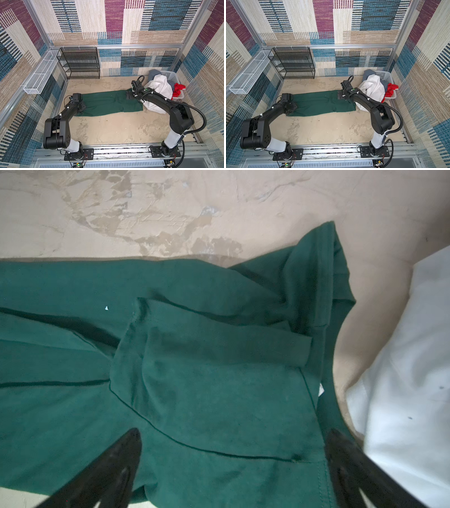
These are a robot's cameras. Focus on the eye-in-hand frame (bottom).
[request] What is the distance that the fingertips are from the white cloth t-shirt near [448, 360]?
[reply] about 147 millimetres
